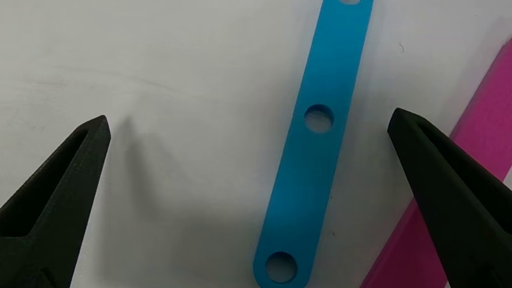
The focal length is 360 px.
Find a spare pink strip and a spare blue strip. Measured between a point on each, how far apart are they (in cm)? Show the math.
Spare pink strip: at (497, 126), depth ~ 11.8 cm
Spare blue strip: at (316, 143), depth ~ 12.1 cm
Gap across the image ~ 5.9 cm
Depth gap = 12.1 - 11.8 = 0.3 cm
Straight-line distance = sqrt(gap across the image**2 + depth gap**2) = sqrt(5.9**2 + 0.3**2) = 5.9 cm
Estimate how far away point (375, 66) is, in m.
0.133
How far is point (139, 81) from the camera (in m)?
0.142
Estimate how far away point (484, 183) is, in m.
0.089
